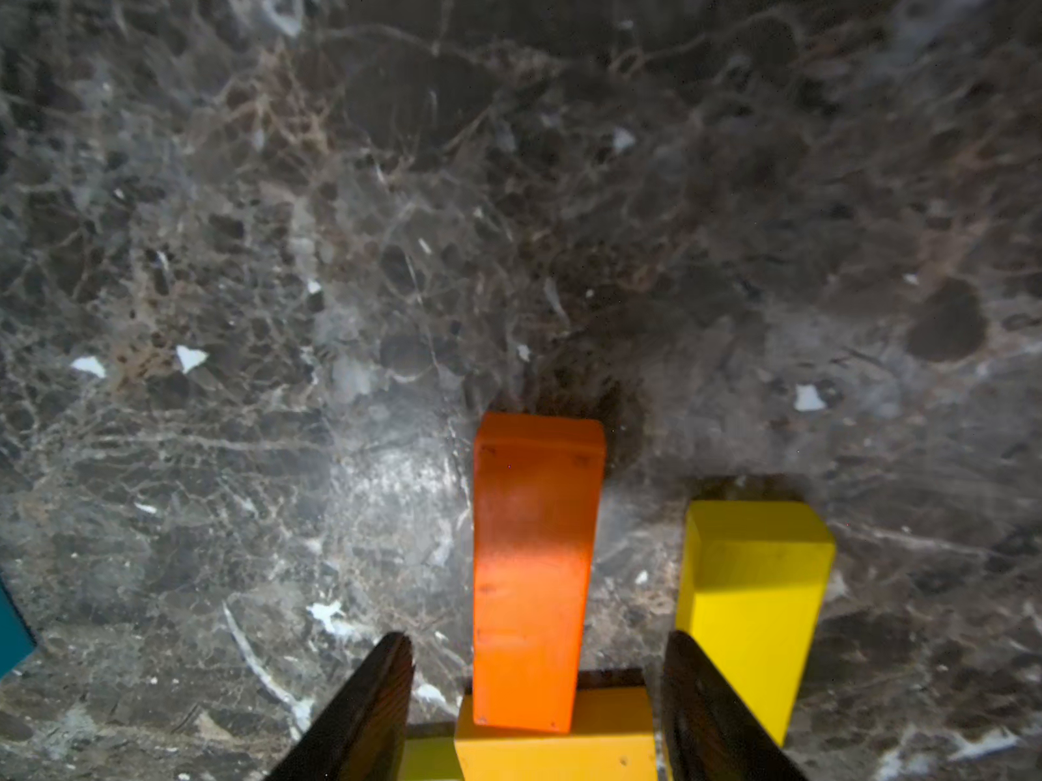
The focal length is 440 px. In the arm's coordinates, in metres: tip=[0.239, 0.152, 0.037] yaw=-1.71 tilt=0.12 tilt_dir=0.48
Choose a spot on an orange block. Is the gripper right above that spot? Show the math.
Orange block: at (532, 569)
Spot straight below the gripper: (539, 592)
Offset right in the image ≈ -0.002 m
Offset up in the image ≈ 0.007 m
Image right, in the arm's axes = (cos(yaw), sin(yaw)) = (cos(-1.71), sin(-1.71)) = (-0.139, -0.990)
Image up, in the arm's axes = (-sin(yaw), cos(yaw)) = (0.990, -0.139)
Move = offset right * image right + offset up * image up = -0.002 * (-0.139, -0.990) + 0.007 * (0.990, -0.139) = (0.007, 0.001) m
Goal = tip + move = (0.239, 0.152) + (0.007, 0.001) = (0.246, 0.153) m
Distance to move = sqrt(0.007^2 + 0.001^2) = 0.007 m
Lined up (within 0.02 m)? 0.007 < 0.02, so yes
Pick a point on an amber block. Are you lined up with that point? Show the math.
Amber block: at (555, 750)
Spot straight below the gripper: (539, 592)
Offset right in the image ≈ 0.005 m
Offset up in the image ≈ -0.057 m
Image right, in the arm's axes = (cos(yaw), sin(yaw)) = (cos(-1.71), sin(-1.71)) = (-0.139, -0.990)
Image up, in the arm's axes = (-sin(yaw), cos(yaw)) = (0.990, -0.139)
Move = offset right * image right + offset up * image up = 0.005 * (-0.139, -0.990) + (-0.057) * (0.990, -0.139) = (-0.057, 0.003) m
Goal = tip + move = (0.239, 0.152) + (-0.057, 0.003) = (0.182, 0.155) m
Distance to move = sqrt((-0.057)^2 + 0.003^2) = 0.057 m
Lined up (within 0.02 m)? 0.057 >= 0.02, so no
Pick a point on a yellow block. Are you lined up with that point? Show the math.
Yellow block: at (752, 596)
Spot straight below the gripper: (539, 592)
Offset right in the image ≈ 0.051 m
Offset up in the image ≈ 0.003 m
Image right, in the arm's axes = (cos(yaw), sin(yaw)) = (cos(-1.71), sin(-1.71)) = (-0.139, -0.990)
Image up, in the arm's axes = (-sin(yaw), cos(yaw)) = (0.990, -0.139)
Move = offset right * image right + offset up * image up = 0.051 * (-0.139, -0.990) + 0.003 * (0.990, -0.139) = (-0.004, -0.051) m
Goal = tip + move = (0.239, 0.152) + (-0.004, -0.051) = (0.235, 0.101) m
Distance to move = sqrt((-0.004)^2 + (-0.051)^2) = 0.051 m
Lined up (within 0.02 m)? 0.051 >= 0.02, so no
